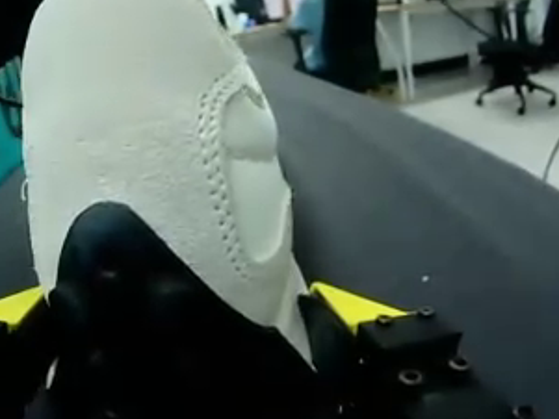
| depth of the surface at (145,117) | 7.6 cm. |
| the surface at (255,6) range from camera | 276.2 cm. |
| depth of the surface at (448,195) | 20.6 cm. |
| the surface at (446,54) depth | 364.0 cm. |
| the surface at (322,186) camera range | 23.9 cm. |
